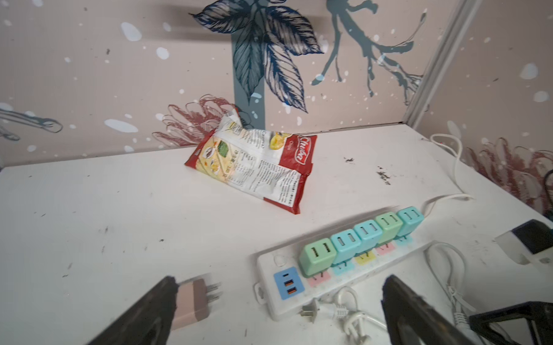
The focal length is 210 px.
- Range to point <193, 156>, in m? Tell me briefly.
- Looking through the camera, point <193, 156> is about 0.483 m away.
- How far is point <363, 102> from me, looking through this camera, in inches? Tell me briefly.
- Point <363, 102> lies at roughly 27.5 in from the camera.
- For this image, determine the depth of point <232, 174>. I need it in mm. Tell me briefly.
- Point <232, 174> has a depth from the camera of 454 mm.
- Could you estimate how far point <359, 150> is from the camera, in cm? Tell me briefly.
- The range from the camera to point <359, 150> is 60.2 cm.
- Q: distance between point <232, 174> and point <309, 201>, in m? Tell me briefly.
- The segment joining point <232, 174> and point <309, 201> has a length of 0.174 m.
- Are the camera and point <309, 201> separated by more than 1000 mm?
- no
